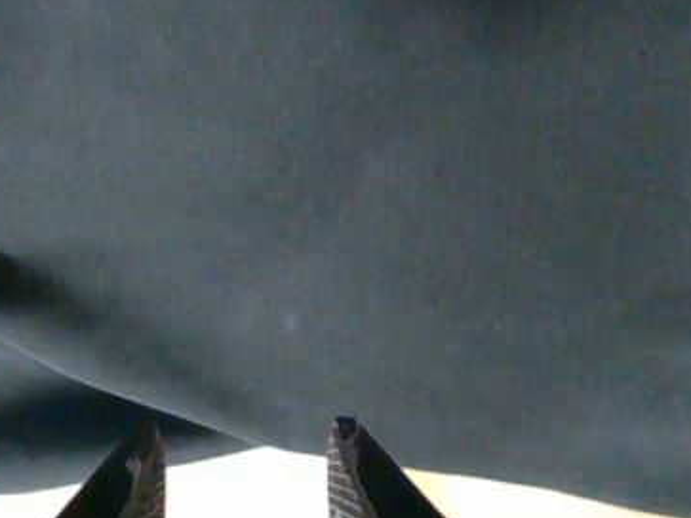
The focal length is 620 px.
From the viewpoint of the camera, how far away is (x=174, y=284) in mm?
182

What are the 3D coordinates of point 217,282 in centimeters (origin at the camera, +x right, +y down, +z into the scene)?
(-3.8, 0.7, 18.2)

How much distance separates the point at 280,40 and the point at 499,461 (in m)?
0.158

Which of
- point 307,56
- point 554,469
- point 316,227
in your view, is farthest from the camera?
point 554,469

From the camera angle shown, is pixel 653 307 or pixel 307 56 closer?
pixel 307 56

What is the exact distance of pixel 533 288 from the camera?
0.587 ft

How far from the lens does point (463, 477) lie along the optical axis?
0.751 ft

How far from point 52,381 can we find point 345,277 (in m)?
0.112

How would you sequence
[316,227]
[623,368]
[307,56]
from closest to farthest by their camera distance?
[307,56]
[316,227]
[623,368]

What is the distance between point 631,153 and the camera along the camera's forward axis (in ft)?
0.511

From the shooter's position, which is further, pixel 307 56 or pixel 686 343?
pixel 686 343

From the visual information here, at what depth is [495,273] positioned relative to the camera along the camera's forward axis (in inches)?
6.95

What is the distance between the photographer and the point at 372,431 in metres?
0.215

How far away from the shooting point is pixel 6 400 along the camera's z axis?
206mm

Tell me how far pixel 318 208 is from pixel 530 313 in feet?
0.220

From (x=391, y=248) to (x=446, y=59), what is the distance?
53 millimetres

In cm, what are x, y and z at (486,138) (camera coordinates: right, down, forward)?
(3.3, -2.9, 15.4)

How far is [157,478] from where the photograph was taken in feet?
0.289

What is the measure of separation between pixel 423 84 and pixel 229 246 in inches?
2.70

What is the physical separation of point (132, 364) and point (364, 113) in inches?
4.37

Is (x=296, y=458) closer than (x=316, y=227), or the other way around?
(x=316, y=227)

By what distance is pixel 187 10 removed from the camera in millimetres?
138

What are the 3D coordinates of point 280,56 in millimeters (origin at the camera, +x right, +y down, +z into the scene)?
(-15, -48, 144)
